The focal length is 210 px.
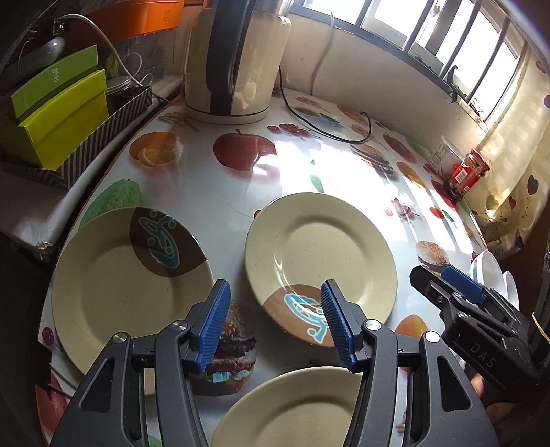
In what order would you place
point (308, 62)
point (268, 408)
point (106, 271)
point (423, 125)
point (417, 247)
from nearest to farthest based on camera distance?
point (268, 408), point (106, 271), point (417, 247), point (308, 62), point (423, 125)

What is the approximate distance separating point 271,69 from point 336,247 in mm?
259

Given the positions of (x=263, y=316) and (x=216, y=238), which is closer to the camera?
(x=263, y=316)

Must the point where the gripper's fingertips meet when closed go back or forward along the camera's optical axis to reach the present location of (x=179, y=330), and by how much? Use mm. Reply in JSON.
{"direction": "back", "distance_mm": 61}

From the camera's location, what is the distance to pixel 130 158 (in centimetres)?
20.0

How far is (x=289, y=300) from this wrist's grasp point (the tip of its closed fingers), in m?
0.030

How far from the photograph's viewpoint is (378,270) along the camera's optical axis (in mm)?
186

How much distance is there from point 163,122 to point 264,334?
301 mm

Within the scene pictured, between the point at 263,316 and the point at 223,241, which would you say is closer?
the point at 263,316

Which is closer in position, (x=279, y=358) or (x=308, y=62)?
(x=279, y=358)

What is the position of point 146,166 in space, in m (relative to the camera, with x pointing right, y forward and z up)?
(-0.143, 0.200, 0.073)

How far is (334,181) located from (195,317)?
0.765 feet

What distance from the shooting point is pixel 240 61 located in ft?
0.644

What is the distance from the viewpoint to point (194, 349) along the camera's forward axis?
65 mm

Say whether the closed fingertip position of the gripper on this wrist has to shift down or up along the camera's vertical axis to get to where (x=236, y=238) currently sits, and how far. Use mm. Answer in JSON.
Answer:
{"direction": "up", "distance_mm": 28}

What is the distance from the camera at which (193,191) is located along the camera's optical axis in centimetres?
19.8

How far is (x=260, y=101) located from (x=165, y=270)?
0.266 metres

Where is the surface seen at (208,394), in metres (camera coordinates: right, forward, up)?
(-0.046, 0.110, -0.116)

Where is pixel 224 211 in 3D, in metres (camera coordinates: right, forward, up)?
(-0.046, 0.194, 0.018)

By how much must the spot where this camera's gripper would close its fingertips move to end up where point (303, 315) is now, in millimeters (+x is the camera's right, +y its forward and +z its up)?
(23, 16, -28)

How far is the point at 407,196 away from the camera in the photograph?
295 mm

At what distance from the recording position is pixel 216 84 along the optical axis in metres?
0.179

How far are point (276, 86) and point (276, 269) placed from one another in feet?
1.425

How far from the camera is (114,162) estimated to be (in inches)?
7.62

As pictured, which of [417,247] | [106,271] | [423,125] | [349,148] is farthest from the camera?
[423,125]

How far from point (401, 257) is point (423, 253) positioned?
0.053 m

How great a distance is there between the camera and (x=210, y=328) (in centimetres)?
7.8
